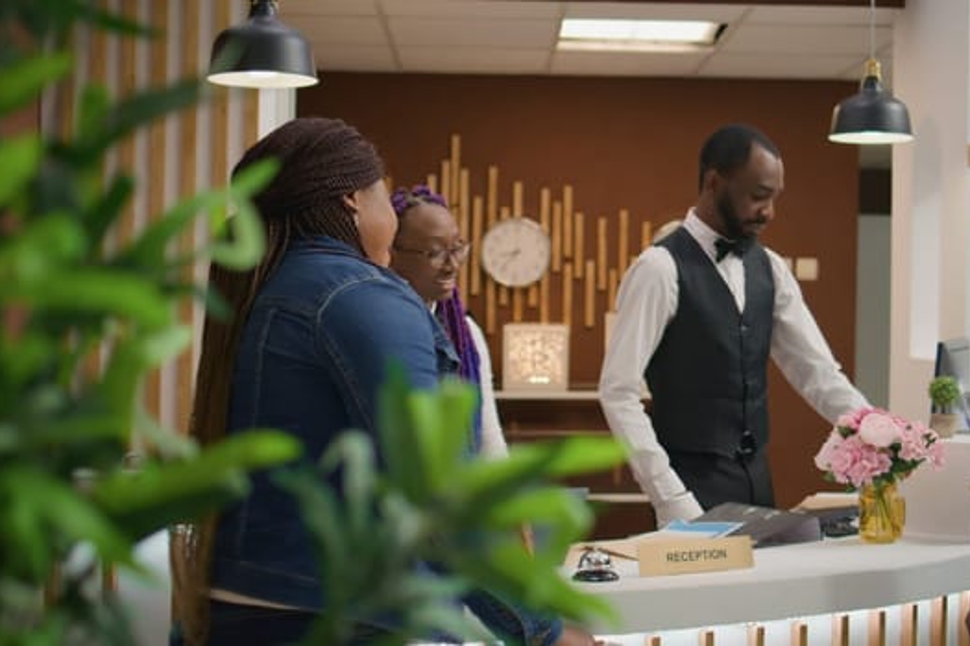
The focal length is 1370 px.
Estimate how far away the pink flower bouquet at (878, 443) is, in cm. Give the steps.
Edge pixels: (814, 458), (939, 439)
Physical size ≈ 27.8 cm
Apparent size = √((939 − 814)² + (458 − 439)²) = 126 px
Distance from the camera = focal length × physical size ÷ apparent size = 1370 × 27.8 ÷ 126 = 302.3 cm
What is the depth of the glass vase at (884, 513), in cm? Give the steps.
Edge pixels: (883, 482), (883, 544)
Physical size ≈ 13.9 cm
Apparent size = 544 − 482 = 62 px
Distance from the camera = focal length × physical size ÷ apparent size = 1370 × 13.9 ÷ 62 = 307.1 cm
